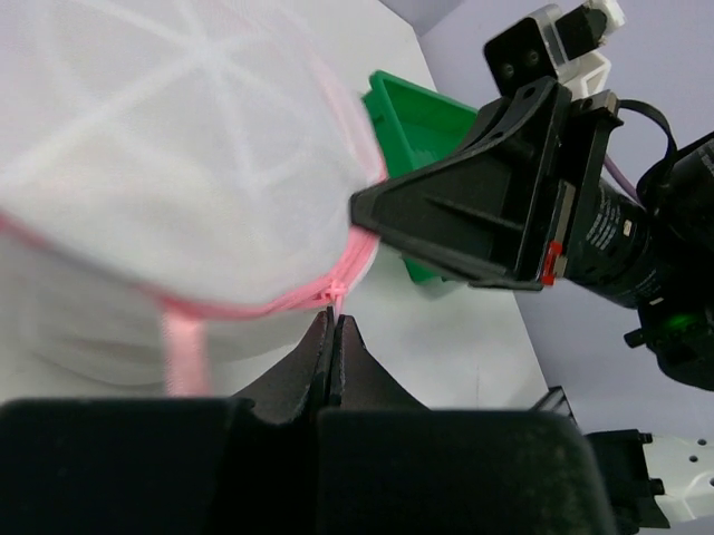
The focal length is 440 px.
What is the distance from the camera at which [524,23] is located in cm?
23.7

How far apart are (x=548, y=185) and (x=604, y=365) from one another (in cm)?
61.9

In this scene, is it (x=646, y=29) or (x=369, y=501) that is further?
(x=646, y=29)

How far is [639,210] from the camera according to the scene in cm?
23.3

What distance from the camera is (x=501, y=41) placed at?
250 millimetres

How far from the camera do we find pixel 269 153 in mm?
146

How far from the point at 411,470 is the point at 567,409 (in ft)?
2.636

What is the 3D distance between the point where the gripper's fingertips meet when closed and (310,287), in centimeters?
1.6

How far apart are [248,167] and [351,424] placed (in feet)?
0.394

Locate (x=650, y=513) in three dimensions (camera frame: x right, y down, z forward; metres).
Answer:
(0.263, 0.217, 0.385)

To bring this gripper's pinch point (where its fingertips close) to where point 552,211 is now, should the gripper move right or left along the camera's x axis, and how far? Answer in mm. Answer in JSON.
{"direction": "right", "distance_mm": 93}

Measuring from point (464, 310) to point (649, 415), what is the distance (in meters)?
0.365

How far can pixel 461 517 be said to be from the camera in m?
0.029

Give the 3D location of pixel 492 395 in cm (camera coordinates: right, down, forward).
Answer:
(17.3, 15.7, 54.8)

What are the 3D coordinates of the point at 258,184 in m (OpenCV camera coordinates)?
(-0.031, -0.028, 0.140)

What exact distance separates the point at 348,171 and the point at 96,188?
9.4cm

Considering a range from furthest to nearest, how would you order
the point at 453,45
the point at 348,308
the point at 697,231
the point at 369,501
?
the point at 453,45 > the point at 348,308 > the point at 697,231 > the point at 369,501

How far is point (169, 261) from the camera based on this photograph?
118 millimetres

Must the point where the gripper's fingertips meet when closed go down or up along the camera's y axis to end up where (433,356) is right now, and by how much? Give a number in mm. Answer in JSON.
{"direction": "down", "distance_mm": 76}

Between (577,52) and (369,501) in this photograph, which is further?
(577,52)

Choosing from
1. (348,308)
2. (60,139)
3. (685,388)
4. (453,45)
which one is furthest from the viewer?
(453,45)

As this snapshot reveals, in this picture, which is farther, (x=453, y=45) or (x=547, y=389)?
(x=453, y=45)

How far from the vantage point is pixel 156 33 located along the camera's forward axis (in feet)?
0.435

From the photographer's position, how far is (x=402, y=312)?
45.9 cm

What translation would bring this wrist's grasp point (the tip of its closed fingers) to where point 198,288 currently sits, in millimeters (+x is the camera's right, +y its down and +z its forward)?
(-38, -13, -29)

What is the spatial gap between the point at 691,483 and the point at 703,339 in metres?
0.218

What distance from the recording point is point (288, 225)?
0.146 metres
